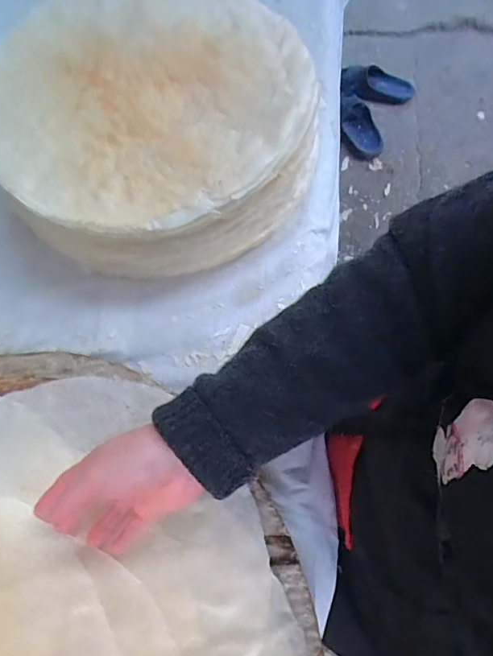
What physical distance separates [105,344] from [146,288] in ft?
0.272

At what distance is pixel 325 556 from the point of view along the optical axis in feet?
1.365

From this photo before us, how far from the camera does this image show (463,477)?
22.5cm

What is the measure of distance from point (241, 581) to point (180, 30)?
1.901ft

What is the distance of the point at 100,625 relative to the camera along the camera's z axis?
1.175 ft

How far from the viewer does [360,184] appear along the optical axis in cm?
154.8

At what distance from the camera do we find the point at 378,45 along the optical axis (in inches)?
96.83

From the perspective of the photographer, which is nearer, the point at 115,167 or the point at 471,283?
the point at 471,283

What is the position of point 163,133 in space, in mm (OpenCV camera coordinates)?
(-87, -204, 488)

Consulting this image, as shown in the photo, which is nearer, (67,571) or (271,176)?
(67,571)

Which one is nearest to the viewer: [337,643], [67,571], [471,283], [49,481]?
[471,283]

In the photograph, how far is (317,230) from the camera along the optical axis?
56.8cm

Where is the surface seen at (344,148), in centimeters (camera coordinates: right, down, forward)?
(34.2, -62.8, 163.5)

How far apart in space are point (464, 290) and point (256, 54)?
0.412 meters

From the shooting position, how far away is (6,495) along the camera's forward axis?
0.411 m

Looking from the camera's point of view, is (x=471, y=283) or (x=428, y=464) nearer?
(x=471, y=283)

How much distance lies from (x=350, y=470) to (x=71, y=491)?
0.259 m

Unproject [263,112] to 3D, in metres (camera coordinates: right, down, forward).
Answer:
(0.018, -0.223, 0.482)

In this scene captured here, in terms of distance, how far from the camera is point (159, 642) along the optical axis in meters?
0.354

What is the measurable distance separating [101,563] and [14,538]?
0.259 feet

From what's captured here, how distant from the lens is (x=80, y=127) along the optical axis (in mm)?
490

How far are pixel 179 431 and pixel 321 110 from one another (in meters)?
0.525

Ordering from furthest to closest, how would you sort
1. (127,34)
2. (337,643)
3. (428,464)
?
1. (127,34)
2. (337,643)
3. (428,464)
